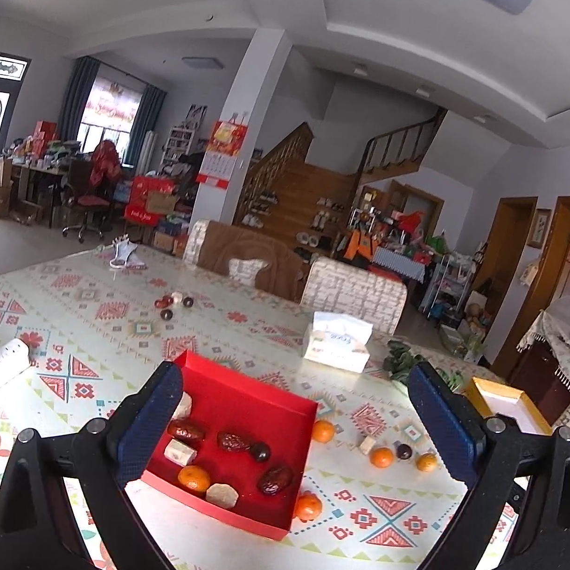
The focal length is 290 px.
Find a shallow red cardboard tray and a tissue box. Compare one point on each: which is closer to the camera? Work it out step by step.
Shallow red cardboard tray: pixel (233, 402), depth ~ 41.4 cm
Tissue box: pixel (324, 347), depth ~ 59.3 cm
Compare the depths: 41.4 < 59.3
Closer to the camera: shallow red cardboard tray
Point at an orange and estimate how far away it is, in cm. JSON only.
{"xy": [194, 478], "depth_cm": 23.7}
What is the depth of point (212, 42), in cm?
334.1
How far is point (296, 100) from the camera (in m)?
4.935
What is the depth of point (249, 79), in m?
2.322
